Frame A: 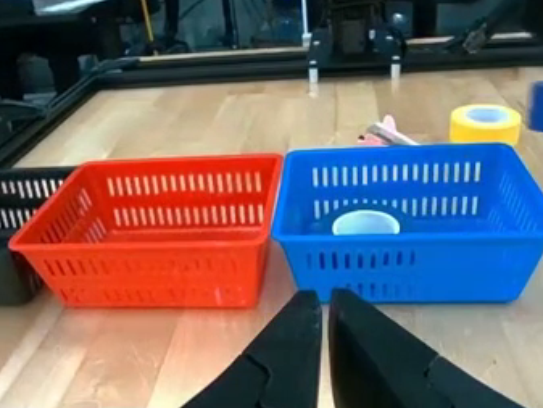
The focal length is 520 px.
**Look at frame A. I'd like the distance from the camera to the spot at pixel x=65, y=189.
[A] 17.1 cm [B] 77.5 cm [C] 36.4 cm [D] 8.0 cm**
C

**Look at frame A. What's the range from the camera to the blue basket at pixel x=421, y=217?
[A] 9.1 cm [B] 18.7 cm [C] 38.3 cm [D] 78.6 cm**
C

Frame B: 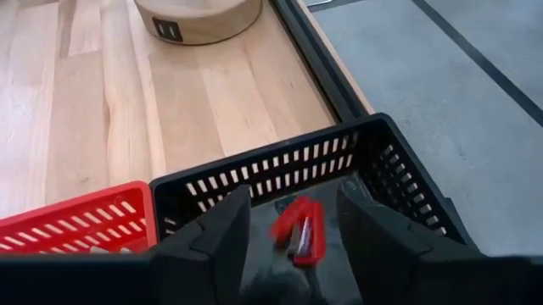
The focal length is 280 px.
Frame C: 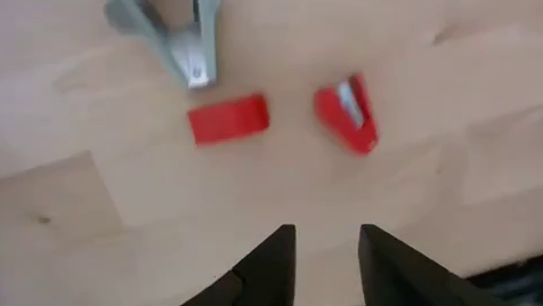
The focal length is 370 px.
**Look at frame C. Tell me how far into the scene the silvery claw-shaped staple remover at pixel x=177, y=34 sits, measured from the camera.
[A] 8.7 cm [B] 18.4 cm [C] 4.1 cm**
B

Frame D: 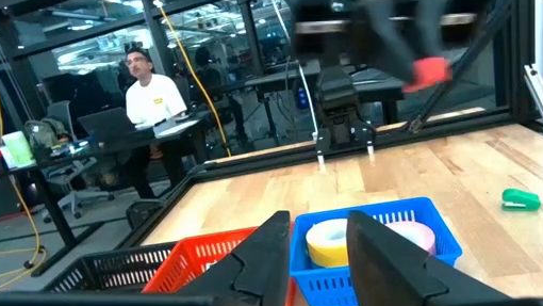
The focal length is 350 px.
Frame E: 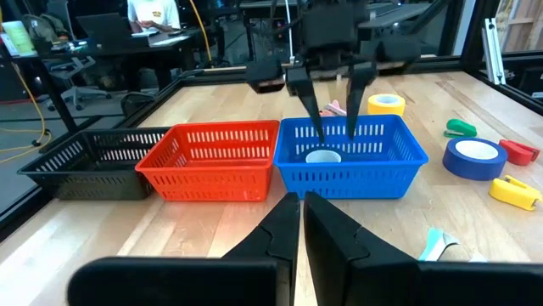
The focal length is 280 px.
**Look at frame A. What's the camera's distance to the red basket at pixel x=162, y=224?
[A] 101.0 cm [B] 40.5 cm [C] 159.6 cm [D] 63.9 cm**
B

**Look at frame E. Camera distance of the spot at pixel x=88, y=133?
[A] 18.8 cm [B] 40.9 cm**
B

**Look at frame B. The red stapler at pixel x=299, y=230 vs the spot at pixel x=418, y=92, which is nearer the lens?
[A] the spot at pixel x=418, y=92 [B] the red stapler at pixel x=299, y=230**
B

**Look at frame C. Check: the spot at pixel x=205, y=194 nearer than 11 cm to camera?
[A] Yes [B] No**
B

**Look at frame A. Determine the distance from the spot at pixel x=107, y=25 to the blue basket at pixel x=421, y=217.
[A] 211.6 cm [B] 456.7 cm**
A

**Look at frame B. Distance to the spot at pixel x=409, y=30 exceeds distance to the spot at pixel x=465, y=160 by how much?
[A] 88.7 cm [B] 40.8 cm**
B

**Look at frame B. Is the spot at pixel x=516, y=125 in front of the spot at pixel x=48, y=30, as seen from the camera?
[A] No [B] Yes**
A

